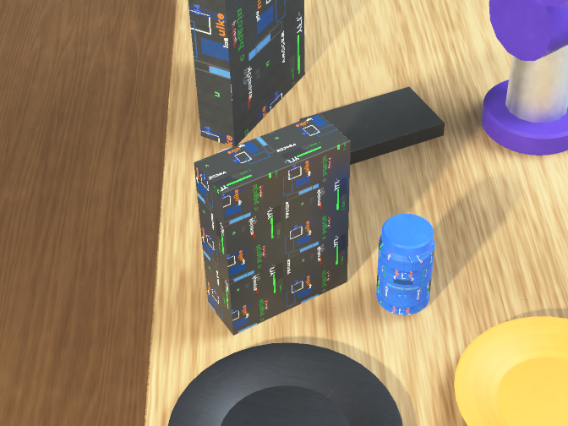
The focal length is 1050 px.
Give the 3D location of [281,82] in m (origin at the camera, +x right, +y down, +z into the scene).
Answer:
(-0.004, -0.188, 1.512)

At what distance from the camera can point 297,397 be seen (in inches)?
44.04

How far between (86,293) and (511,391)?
1.500 metres

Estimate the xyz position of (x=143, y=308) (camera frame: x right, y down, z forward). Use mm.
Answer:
(-322, 219, 2405)

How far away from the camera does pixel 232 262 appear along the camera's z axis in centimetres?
111.8

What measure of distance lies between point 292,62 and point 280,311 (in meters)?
0.457

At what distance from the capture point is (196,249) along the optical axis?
4.261 feet

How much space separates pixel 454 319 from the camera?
120.2cm

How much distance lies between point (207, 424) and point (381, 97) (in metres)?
0.595

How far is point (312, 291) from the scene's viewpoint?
1.223 m

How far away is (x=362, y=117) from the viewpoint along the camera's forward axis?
1.455 m

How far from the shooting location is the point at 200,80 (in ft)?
4.603

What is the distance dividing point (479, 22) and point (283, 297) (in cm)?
69.7

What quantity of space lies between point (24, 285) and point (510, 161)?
141.8cm

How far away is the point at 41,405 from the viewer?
2205mm

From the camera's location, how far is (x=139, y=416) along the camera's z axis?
2177mm

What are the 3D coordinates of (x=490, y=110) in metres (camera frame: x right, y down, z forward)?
(0.283, -0.141, 1.442)
